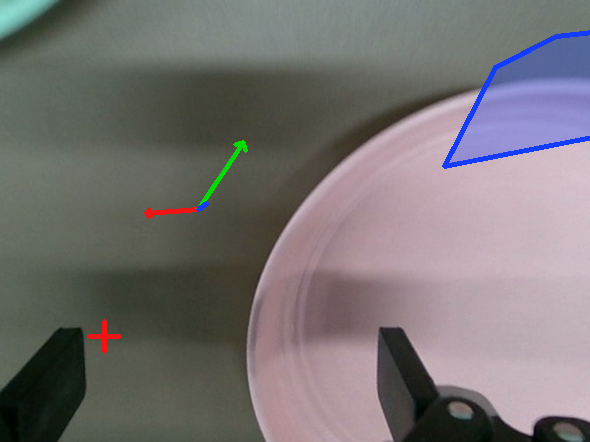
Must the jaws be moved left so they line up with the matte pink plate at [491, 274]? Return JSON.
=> {"value": false}
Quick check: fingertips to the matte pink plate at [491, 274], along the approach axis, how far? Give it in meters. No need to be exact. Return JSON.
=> {"value_m": 0.03}
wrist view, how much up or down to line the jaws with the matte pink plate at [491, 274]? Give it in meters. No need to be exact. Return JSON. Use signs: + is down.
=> {"down_m": -0.01}
